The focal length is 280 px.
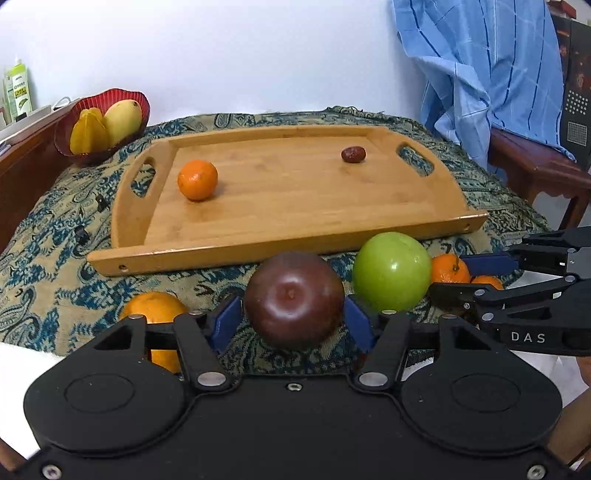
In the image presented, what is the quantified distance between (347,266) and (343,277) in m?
0.012

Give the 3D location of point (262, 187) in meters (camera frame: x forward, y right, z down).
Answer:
(0.291, -0.033, -0.049)

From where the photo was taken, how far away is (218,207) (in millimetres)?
262

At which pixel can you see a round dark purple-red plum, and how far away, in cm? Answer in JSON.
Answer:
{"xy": [294, 297], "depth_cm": 13.8}

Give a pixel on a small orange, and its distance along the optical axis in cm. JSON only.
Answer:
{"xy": [198, 179], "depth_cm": 25.0}

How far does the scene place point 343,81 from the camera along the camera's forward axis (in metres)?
0.674

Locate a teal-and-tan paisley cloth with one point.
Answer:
(55, 295)

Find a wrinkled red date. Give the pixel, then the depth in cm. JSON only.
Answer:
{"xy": [353, 154], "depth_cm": 33.3}

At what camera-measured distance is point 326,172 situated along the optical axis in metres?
0.319

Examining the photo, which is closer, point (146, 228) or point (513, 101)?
point (146, 228)

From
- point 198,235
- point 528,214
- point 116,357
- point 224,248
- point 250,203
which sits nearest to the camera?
point 116,357

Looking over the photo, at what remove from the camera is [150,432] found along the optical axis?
3.8 cm

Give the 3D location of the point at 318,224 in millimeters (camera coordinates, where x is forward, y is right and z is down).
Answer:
(246, 23, -7)

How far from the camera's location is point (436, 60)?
1.658 ft

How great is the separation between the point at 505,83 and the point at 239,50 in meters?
0.824

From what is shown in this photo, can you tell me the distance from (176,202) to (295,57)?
0.562m

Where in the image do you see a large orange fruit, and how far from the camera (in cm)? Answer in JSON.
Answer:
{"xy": [155, 308], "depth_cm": 13.7}

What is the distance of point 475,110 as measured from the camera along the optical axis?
484mm

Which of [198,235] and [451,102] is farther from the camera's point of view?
[451,102]

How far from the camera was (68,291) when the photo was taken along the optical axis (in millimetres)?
183

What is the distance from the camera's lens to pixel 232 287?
205 millimetres

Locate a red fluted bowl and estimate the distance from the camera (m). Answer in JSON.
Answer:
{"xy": [67, 148], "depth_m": 0.374}

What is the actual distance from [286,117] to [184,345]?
1.870 feet
